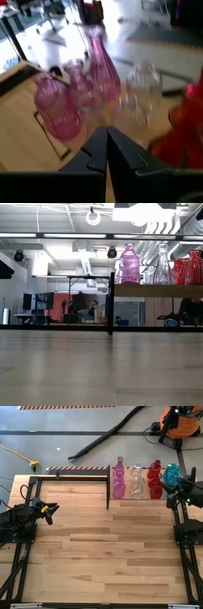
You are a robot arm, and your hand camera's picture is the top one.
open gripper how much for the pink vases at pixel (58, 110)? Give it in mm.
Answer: 64 mm.
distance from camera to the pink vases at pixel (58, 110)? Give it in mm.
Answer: 304 mm.
